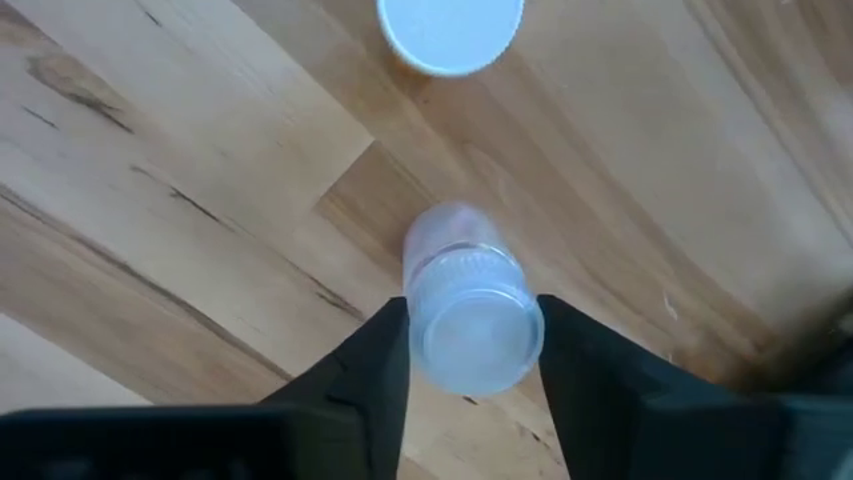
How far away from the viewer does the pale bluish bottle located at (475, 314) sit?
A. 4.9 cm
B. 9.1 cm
B
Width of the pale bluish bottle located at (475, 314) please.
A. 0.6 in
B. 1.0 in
B
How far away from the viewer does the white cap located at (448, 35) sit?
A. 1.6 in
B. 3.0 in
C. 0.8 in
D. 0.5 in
B
